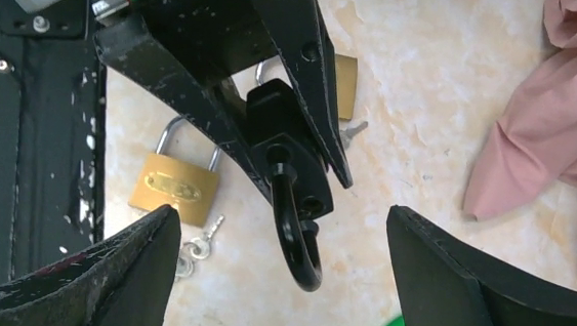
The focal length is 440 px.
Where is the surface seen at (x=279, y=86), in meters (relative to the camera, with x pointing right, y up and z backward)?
(-0.004, 0.037, -0.212)

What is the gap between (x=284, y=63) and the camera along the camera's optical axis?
0.584 feet

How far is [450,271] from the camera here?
0.092 metres

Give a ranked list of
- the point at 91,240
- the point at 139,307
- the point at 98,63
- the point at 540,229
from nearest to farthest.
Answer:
the point at 139,307 < the point at 91,240 < the point at 98,63 < the point at 540,229

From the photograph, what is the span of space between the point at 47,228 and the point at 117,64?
27.8cm

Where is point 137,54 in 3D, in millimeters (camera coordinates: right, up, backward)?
(-52, 37, -154)

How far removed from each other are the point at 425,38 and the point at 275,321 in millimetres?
336

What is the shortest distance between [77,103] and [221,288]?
21.1 centimetres

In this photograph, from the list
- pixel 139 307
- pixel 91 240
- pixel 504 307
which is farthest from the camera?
pixel 91 240

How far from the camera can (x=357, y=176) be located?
0.439 metres

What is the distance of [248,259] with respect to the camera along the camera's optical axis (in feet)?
1.326

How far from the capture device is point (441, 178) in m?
0.456

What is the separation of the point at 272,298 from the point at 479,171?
0.788 ft

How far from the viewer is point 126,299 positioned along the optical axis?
0.100 m

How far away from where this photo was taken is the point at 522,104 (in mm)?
439

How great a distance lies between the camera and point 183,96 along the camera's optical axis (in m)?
0.178

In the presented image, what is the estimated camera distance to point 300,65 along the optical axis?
0.586 feet

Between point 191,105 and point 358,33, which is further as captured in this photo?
point 358,33

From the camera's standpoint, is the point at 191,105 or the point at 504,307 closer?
the point at 504,307

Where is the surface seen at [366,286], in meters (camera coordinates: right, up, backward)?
(0.074, -0.117, -0.420)

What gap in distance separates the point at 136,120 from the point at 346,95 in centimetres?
20.1

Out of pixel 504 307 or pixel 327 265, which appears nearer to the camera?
pixel 504 307

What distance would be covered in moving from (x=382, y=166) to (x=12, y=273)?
34.0cm
